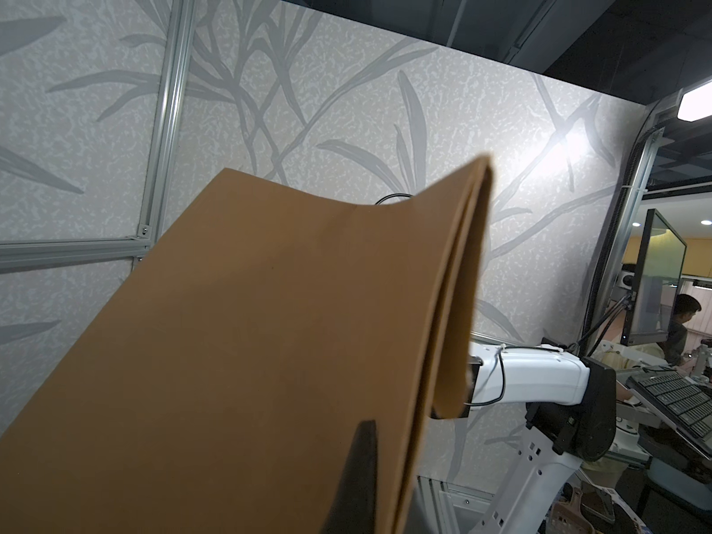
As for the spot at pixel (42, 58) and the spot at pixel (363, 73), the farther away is the spot at pixel (363, 73).
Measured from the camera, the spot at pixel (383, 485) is 0.069 meters away.
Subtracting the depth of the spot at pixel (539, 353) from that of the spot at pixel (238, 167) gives 0.351 meters.
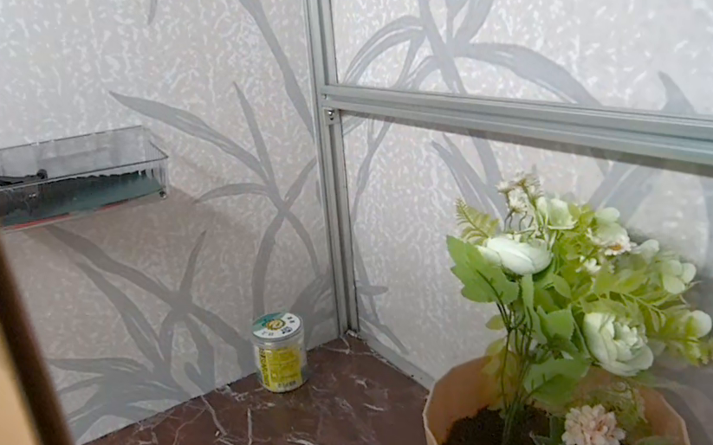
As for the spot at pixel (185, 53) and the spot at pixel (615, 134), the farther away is the spot at pixel (185, 53).
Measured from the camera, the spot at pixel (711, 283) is 0.564 meters away.
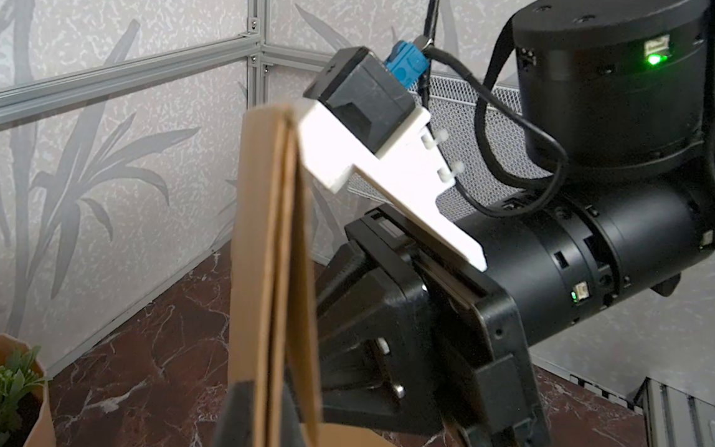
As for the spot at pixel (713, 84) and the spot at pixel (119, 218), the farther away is the spot at pixel (119, 218).
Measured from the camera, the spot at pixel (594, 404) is 0.724 meters away.
